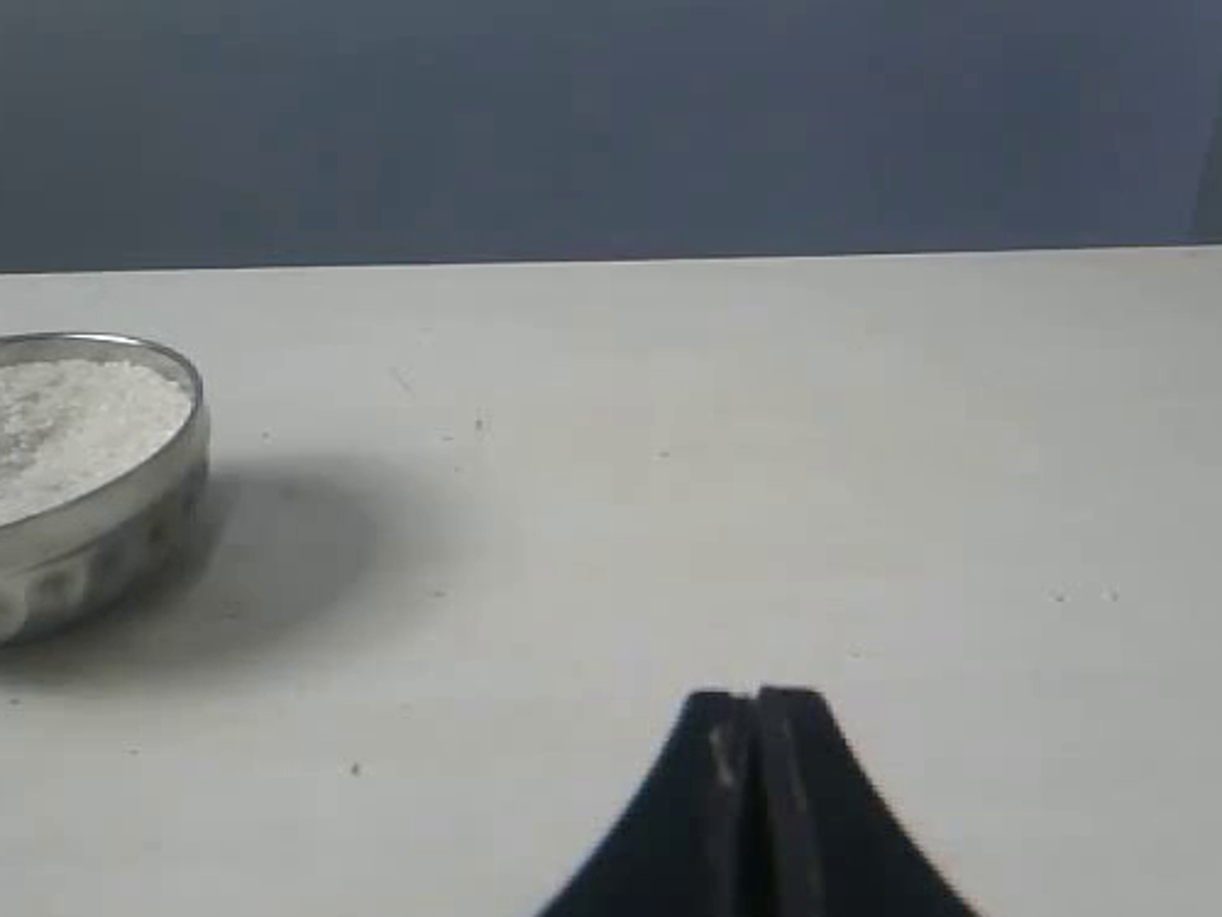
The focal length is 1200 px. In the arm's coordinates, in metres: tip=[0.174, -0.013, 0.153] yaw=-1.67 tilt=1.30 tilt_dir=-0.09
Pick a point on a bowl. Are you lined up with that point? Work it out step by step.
Bowl: pixel (81, 558)
Going straight down, the gripper lands: below the image
Error right in the image ≈ -0.208 m
Error up in the image ≈ 0.203 m
Image right, in the arm's axes = (cos(yaw), sin(yaw)) = (cos(-1.67), sin(-1.67)) = (-0.099, -0.995)
Image up, in the arm's axes = (-sin(yaw), cos(yaw)) = (0.995, -0.099)
Move = error right × image right + error up × image up = -0.208 × (-0.099, -0.995) + 0.203 × (0.995, -0.099) = (0.223, 0.187) m
Target = tip + move = (0.174, -0.013) + (0.223, 0.187) = (0.397, 0.174) m
Distance to move = √(0.223² + 0.187²) = 0.291 m
Lined up (within 0.02 m)? 0.291 ≥ 0.02, so no
